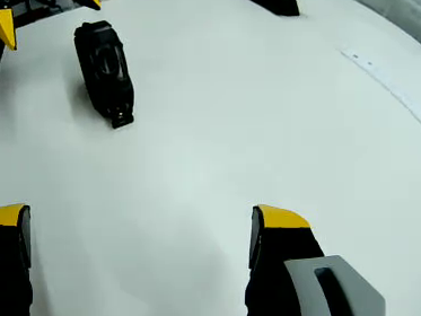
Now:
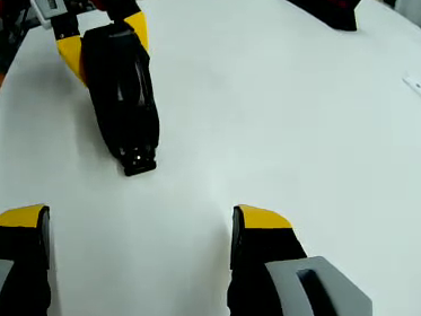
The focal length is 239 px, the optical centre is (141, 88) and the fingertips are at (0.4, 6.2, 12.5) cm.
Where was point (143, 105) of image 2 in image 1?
[125, 78]
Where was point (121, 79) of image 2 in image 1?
[106, 57]
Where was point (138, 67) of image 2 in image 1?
[116, 49]
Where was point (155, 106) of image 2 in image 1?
[132, 79]
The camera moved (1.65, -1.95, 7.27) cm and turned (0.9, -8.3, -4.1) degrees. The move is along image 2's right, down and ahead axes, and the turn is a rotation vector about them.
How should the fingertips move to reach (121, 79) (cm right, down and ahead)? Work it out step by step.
Match in image 1: (106, 57)
Lens distortion: small
Without the rotation = (106, 57) rotated by (-0.9, 8.3, 4.1) degrees = (143, 60)
Disparity in x = 143 − 121 = 22 px
Pixels from centre = 143 − 141 = 2 px
Depth = (focal length × move right − pixels from centre × move ahead) ÷ disparity = (239 × 1.65 − 2 × 7.27) ÷ 22 = (394.35 − 14.54) ÷ 22 = 379.81 ÷ 22 = 17.3 cm
Right of the camera = (x − centre x) × depth ÷ focal length = (121 − 141) × 17.3 ÷ 239 = -1.4 cm
Down from the camera = (y − centre y) × depth ÷ focal length = (79 − 88) × 17.3 ÷ 239 = -0.7 cm
Offset = (right, down, depth) − fingertips = (-1.4, -0.7, 17.3) − (0.4, 6.2, 12.5) = (-1.8, -6.9, 4.8) cm
Between the fingers? no
